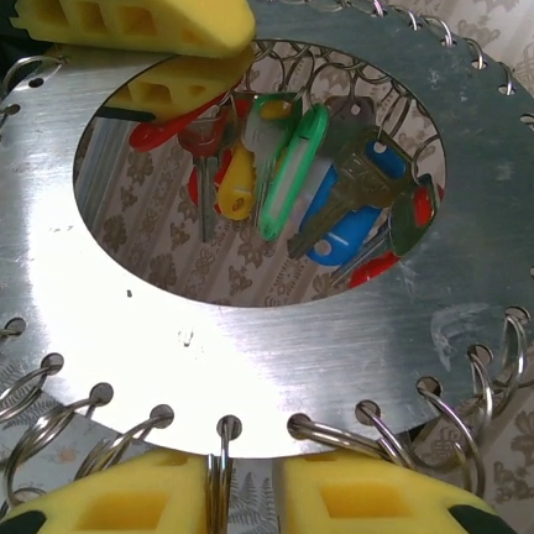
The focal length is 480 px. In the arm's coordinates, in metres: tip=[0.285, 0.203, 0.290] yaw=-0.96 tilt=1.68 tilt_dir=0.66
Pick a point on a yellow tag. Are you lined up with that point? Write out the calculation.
Yellow tag: at (234, 195)
Spot straight below the gripper: (245, 454)
Offset right in the image ≈ -0.016 m
Offset up in the image ≈ 0.092 m
Image right, in the arm's axes = (cos(yaw), sin(yaw)) = (cos(-0.96), sin(-0.96)) = (0.574, -0.819)
Image up, in the arm's axes = (-sin(yaw), cos(yaw)) = (0.819, 0.574)
Move = offset right × image right + offset up × image up = -0.016 × (0.574, -0.819) + 0.092 × (0.819, 0.574) = (0.066, 0.066) m
New position = tip + move = (0.285, 0.203) + (0.066, 0.066) = (0.351, 0.269) m
Length of the move = √(0.066² + 0.066²) = 0.093 m
Lined up (within 0.02 m)? 0.093 ≥ 0.02, so no
